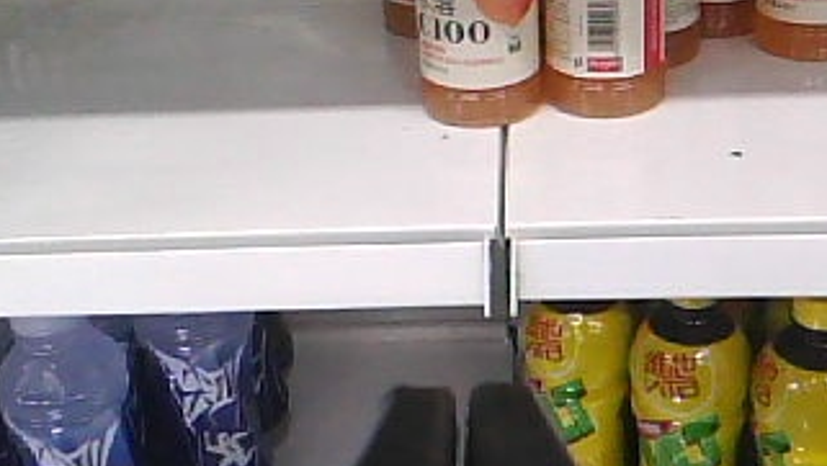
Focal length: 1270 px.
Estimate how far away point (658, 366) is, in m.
0.698
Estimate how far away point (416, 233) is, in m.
0.563
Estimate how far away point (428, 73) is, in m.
0.654
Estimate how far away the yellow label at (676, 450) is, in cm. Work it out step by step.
Actual span ≈ 5.3 cm
Edges: (639, 448), (734, 455)
Apparent span = √((734 - 639)² + (455 - 448)²) = 95 px
Distance = focal length · actual span / apparent span = 1270 · 5.3 / 95 = 70.9 cm
